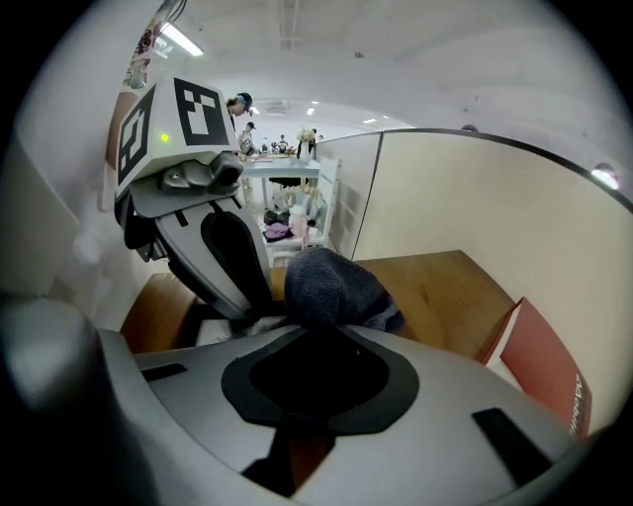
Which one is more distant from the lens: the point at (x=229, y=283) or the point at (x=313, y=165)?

the point at (x=313, y=165)

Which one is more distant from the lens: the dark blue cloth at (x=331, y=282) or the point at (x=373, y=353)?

the dark blue cloth at (x=331, y=282)

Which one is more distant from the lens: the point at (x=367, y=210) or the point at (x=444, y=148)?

the point at (x=367, y=210)

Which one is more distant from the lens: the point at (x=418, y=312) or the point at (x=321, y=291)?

the point at (x=418, y=312)

